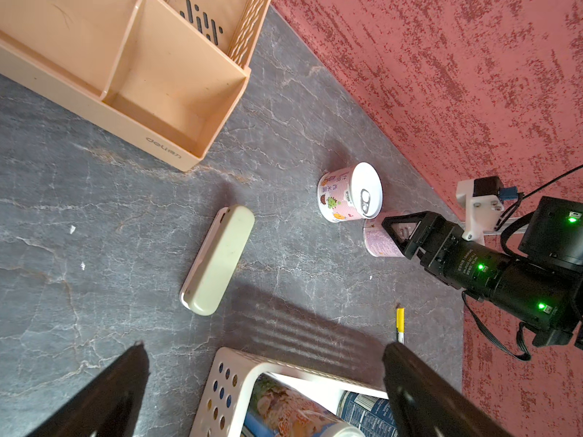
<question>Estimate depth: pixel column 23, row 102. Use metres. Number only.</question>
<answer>0.168</answer>
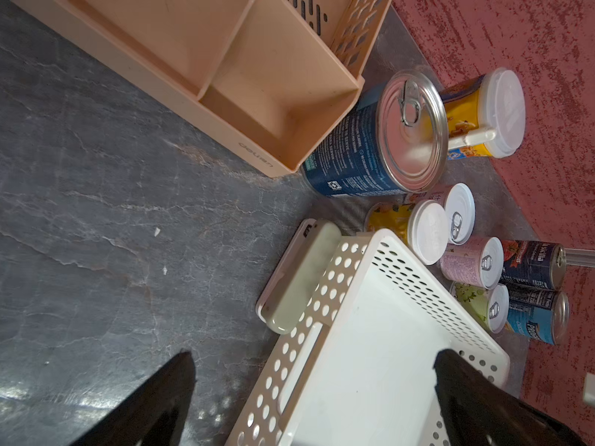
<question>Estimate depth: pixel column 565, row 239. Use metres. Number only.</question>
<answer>0.632</answer>
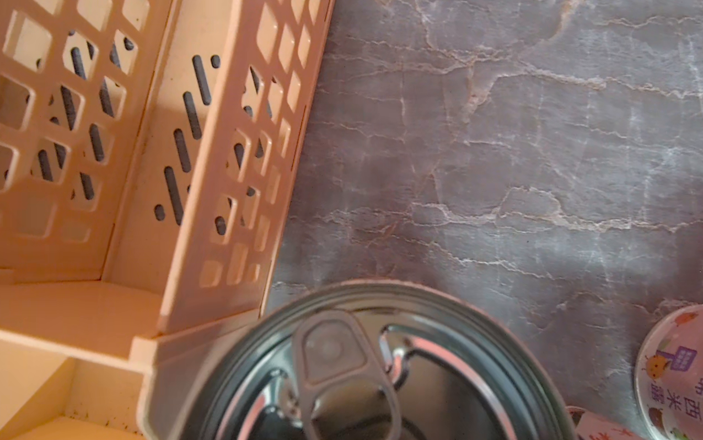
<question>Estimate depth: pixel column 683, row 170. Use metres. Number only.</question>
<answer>0.184</answer>
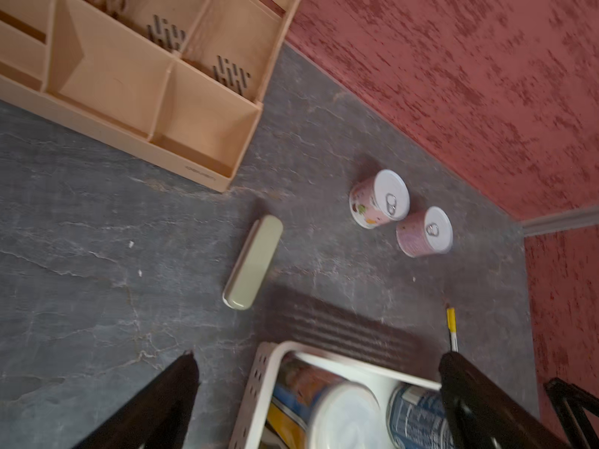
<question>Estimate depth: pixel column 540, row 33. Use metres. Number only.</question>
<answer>0.338</answer>
